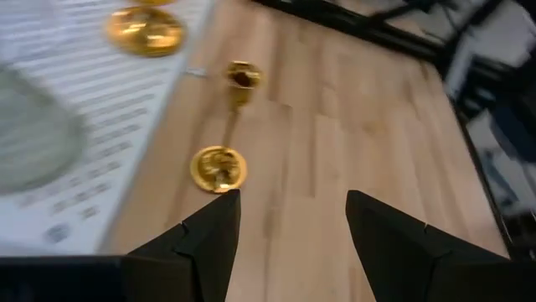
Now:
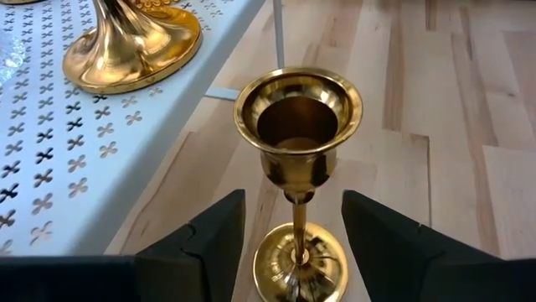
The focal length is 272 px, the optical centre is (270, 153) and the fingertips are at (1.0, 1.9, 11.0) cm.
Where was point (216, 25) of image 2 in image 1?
[190, 26]
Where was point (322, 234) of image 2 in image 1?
[233, 152]
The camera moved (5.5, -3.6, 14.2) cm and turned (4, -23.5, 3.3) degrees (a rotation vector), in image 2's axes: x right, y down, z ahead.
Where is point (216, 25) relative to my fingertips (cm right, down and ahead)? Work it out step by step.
Same point in image 1: (190, 26)
Lens distortion: small
Corrected for the turn = (190, 26) rotated by (-4, 23.5, -3.3) degrees = (298, 54)
Disparity in x = 298 - 216 = 82 px
Pixels from centre = 298 - 270 = 28 px
Depth = (focal length * move right - pixels from centre * move ahead) / disparity = (272 * 5.5 - 28 * 14.2) / 82 = (1496 - 397.6) / 82 = 1098.4 / 82 = 13.4 cm
Right of the camera = (x - centre x) * depth / focal length = (216 - 270) * 13.4 / 272 = -2.7 cm
Down from the camera = (y - centre y) * depth / focal length = (25 - 153) * 13.4 / 272 = -6.3 cm
From the fingertips = (right, down, depth) - fingertips = (-2.7, -6.3, 13.4) - (1.0, 1.9, 11.0) = (-3.7, -8.2, 2.4) cm
Between the fingers? no
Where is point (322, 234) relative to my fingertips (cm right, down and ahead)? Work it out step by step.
Same point in image 1: (233, 152)
Lens distortion: small
Corrected for the turn = (233, 152) rotated by (-4, 23.5, -3.3) degrees = (347, 170)
Disparity in y = 170 - 234 = -64 px
Pixels from centre = 170 - 153 = 17 px
Depth = (focal length * move down - pixels from centre * move ahead) / disparity = (272 * (-3.6) - 17 * 14.2) / (-64) = (-979.2 - 241.4) / (-64) = -1220.6 / (-64) = 19.1 cm
Right of the camera = (x - centre x) * depth / focal length = (322 - 270) * 19.1 / 272 = 3.7 cm
Down from the camera = (y - centre y) * depth / focal length = (234 - 153) * 19.1 / 272 = 5.7 cm
From the fingertips = (right, down, depth) - fingertips = (3.7, 5.7, 19.1) - (1.0, 1.9, 11.0) = (2.7, 3.8, 8.1) cm
Between the fingers? no
